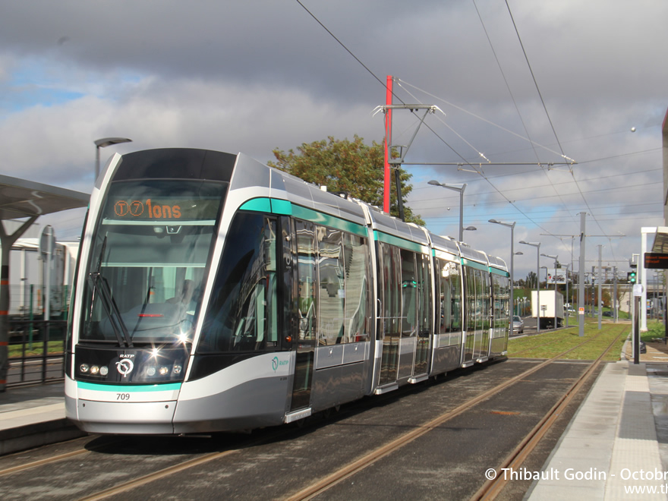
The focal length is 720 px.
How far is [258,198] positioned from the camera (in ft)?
28.7

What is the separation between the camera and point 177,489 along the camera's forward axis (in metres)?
6.48

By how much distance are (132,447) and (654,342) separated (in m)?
42.3

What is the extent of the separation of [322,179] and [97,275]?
2531 centimetres

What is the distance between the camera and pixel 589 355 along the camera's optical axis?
94.4 feet

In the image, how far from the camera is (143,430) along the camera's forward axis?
25.0ft

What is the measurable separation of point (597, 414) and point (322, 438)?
5.03 m

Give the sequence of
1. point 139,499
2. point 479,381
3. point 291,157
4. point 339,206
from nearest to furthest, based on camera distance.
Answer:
1. point 139,499
2. point 339,206
3. point 479,381
4. point 291,157

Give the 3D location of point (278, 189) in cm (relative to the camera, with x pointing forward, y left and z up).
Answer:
(912, 71, 78)

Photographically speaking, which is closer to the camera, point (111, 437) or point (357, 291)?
point (111, 437)

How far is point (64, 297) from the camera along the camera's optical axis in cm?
2429

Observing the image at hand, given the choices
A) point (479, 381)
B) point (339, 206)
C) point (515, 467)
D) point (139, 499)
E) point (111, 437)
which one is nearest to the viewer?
point (139, 499)

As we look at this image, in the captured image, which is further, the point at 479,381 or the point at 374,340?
the point at 479,381

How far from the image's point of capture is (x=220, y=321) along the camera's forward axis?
8.00m

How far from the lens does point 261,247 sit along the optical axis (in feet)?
28.2

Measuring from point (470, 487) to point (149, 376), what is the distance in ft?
11.5

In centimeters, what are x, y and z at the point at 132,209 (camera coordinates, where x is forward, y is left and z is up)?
(841, 236, 48)

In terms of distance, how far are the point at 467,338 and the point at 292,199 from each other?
10.8m

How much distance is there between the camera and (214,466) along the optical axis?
749cm

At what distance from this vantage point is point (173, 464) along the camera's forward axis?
7.61 m

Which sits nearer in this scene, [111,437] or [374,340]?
[111,437]

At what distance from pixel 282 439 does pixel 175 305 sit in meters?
2.47

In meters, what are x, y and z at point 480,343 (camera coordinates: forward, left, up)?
(20.58, -4.23, -2.68)
